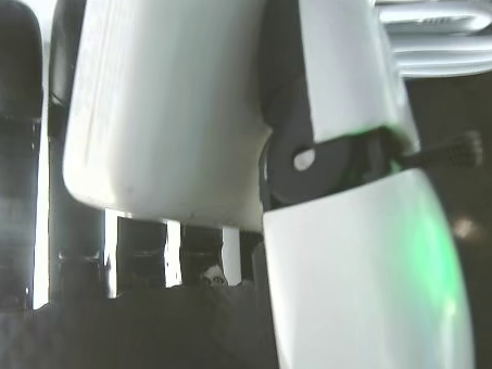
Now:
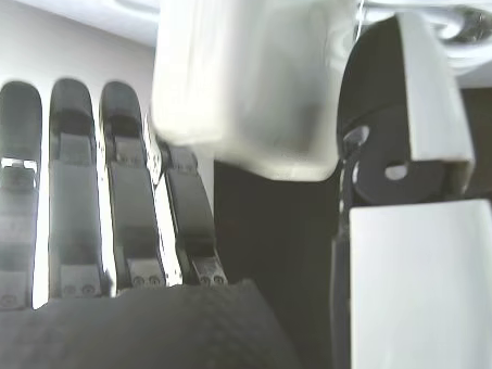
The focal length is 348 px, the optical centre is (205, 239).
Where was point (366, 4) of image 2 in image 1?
[378, 3]
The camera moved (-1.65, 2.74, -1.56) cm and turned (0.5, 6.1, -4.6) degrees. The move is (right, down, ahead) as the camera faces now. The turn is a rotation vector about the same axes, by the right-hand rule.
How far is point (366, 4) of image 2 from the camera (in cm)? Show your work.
In image 1: (378, 3)
Lens distortion: too large to triangulate
Depth by eye ≈ 21.0 cm
